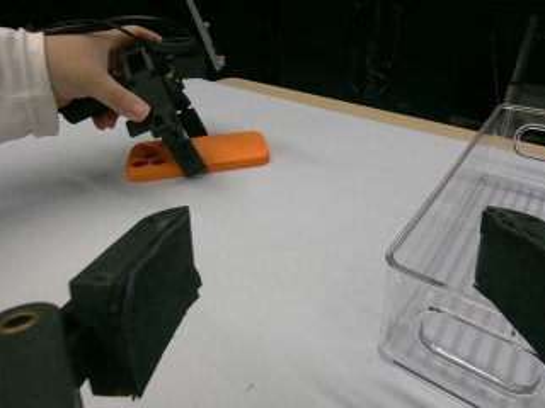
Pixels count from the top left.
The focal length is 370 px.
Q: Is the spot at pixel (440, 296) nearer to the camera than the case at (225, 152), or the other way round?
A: spot at pixel (440, 296)
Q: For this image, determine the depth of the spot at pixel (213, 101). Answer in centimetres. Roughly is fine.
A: 60
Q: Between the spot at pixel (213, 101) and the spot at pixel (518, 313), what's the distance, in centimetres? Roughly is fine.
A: 57
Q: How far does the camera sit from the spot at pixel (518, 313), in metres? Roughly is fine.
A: 0.08
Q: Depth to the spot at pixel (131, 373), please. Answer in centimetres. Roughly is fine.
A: 6
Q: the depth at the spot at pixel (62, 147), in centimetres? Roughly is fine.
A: 48
